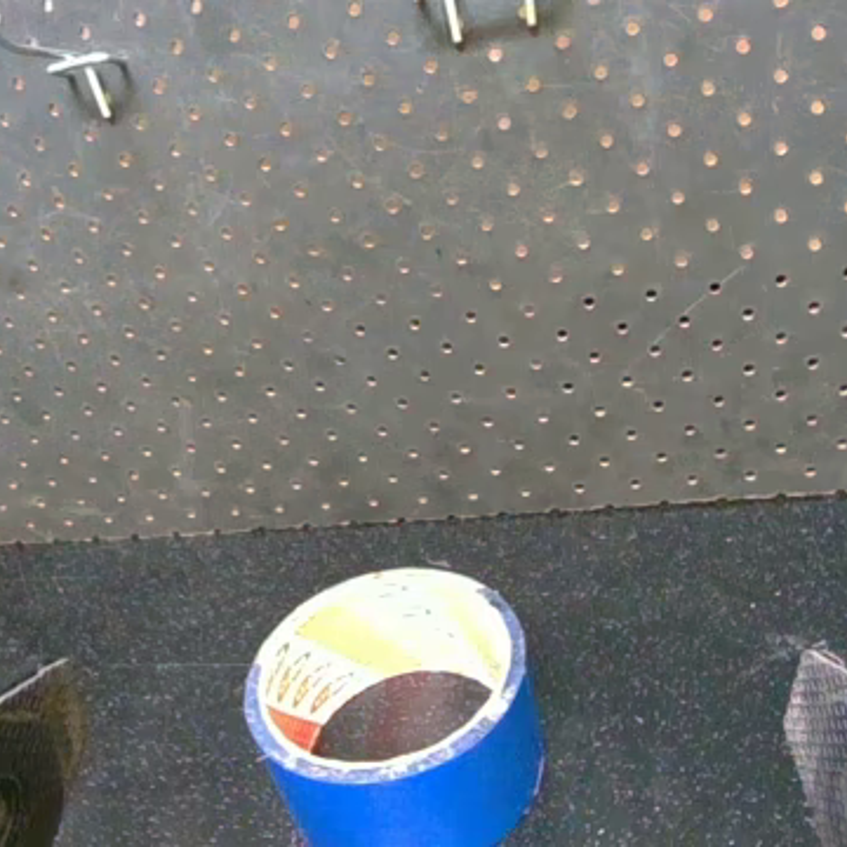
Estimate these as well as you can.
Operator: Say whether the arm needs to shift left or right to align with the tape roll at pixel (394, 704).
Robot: Relative to the end effector, the tape roll at pixel (394, 704) falls on the left.
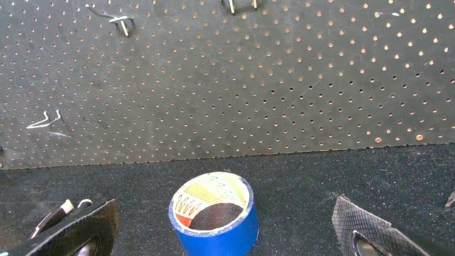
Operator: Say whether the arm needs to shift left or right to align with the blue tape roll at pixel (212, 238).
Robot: Relative to the end effector, the blue tape roll at pixel (212, 238) falls on the left.
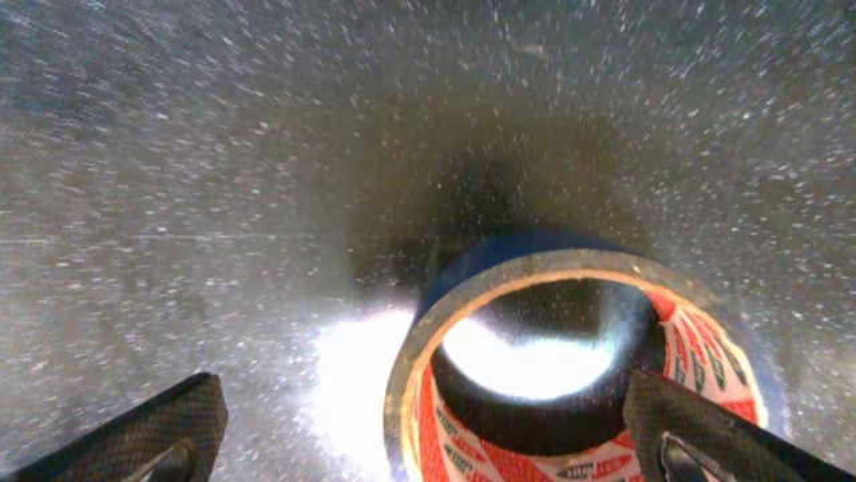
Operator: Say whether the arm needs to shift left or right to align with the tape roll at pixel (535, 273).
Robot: Relative to the end effector, the tape roll at pixel (535, 273) falls on the right.
